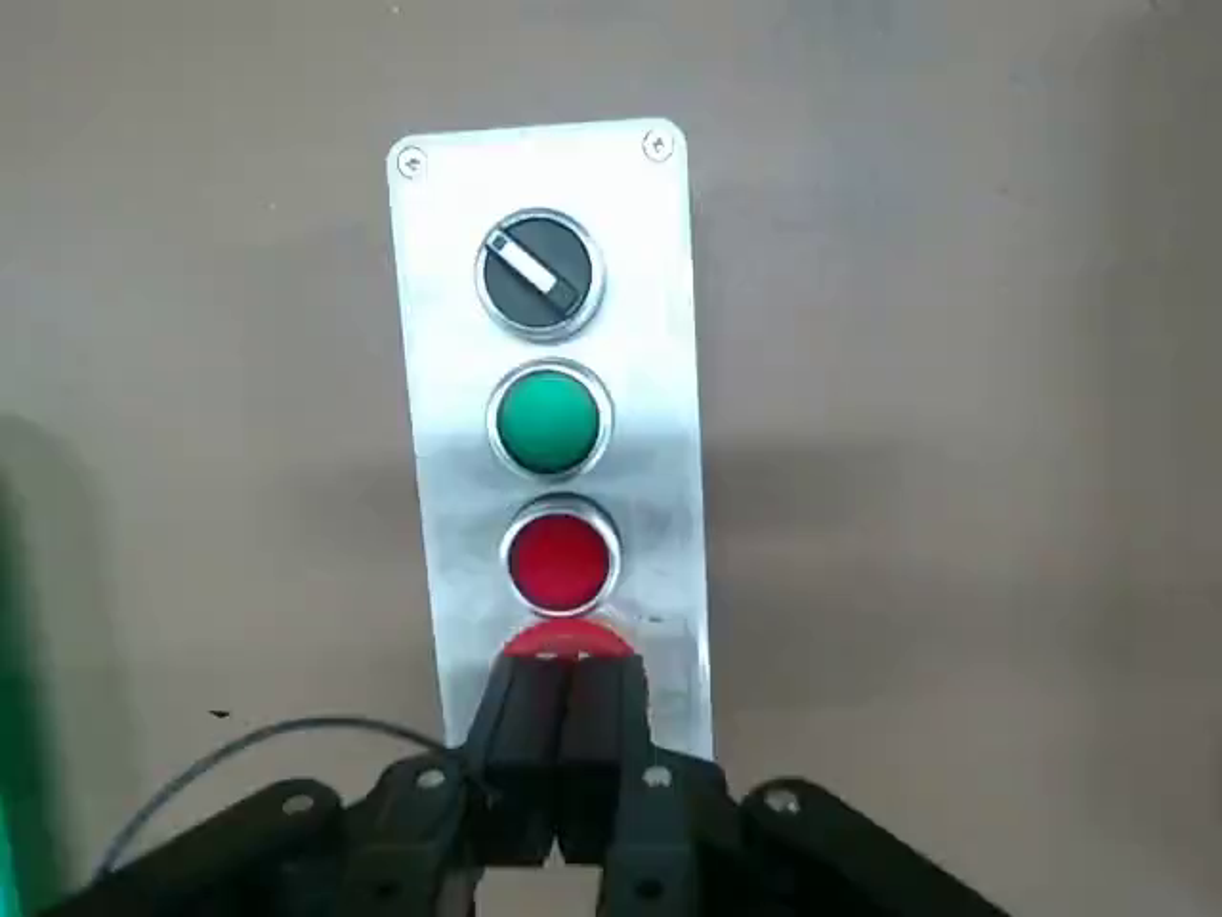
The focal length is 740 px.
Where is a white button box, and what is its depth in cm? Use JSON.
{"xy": [652, 438], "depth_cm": 18.1}
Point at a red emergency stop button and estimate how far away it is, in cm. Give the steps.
Position in the image: (566, 640)
Opposite edges: (512, 639), (621, 639)
Apparent span = 621 - 512 = 109 px
Real span ≈ 2.6 cm
Distance from the camera = focal length * real span / apparent span = 740 * 2.6 / 109 = 17.7 cm
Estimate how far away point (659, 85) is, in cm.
23.3
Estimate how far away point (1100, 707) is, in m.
0.260
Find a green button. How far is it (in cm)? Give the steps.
Position in the image: (547, 419)
Opposite edges: (497, 422), (600, 422)
Apparent span = 600 - 497 = 103 px
Real span ≈ 2.4 cm
Distance from the camera = focal length * real span / apparent span = 740 * 2.4 / 103 = 17.2 cm
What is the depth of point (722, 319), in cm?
24.3
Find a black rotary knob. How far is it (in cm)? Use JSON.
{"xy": [535, 272], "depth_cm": 16.4}
